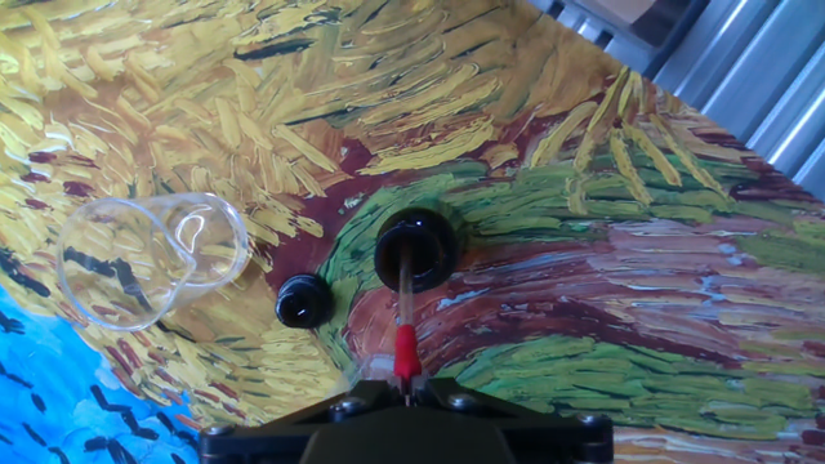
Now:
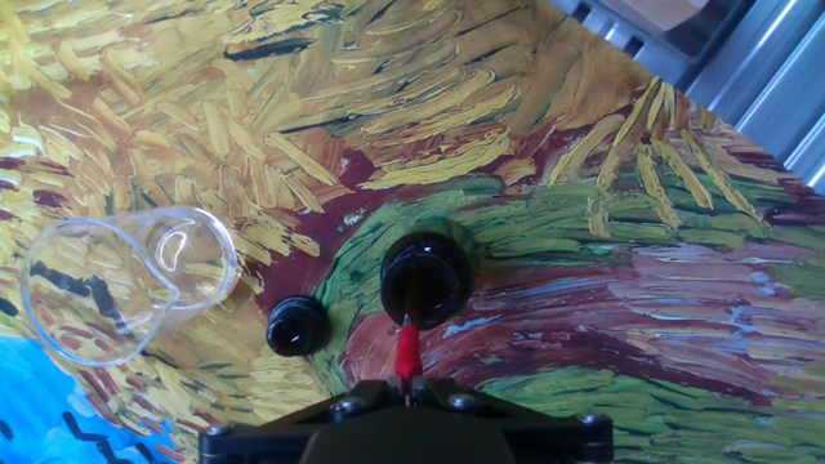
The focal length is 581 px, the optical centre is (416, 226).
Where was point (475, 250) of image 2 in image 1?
[463, 228]
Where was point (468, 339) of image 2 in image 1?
[460, 311]
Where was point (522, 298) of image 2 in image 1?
[508, 272]
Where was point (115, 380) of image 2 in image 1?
[138, 355]
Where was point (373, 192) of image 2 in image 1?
[370, 177]
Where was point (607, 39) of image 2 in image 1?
[580, 33]
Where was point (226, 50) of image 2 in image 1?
[236, 51]
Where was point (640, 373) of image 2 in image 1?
[618, 339]
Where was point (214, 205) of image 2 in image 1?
[227, 192]
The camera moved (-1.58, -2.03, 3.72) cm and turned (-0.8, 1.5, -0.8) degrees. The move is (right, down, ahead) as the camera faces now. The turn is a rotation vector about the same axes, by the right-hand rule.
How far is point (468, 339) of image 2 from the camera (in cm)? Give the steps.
Match in image 1: (460, 311)
Lens distortion: small
Corrected for the turn = (460, 311) rotated by (0.8, -1.5, 0.8) degrees = (444, 303)
Shift in y = 303 - 339 = -36 px
Pixels from centre = 303 - 226 = 77 px
Depth = (focal length × move down - pixels from centre × move ahead) / shift = (581 × (-2.03) - 77 × 3.72) / (-36) = (-1179.43 - 286.44) / (-36) = -1465.87 / (-36) = 40.7 cm
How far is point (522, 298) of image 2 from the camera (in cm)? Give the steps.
Match in image 1: (508, 272)
Lens distortion: small
Corrected for the turn = (508, 272) rotated by (0.8, -1.5, 0.8) degrees = (492, 265)
Shift in y = 265 - 298 = -33 px
Pixels from centre = 265 - 226 = 39 px
Depth = (focal length × move down - pixels from centre × move ahead) / shift = (581 × (-2.03) - 39 × 3.72) / (-33) = (-1179.43 - 145.08) / (-33) = -1324.51 / (-33) = 40.1 cm
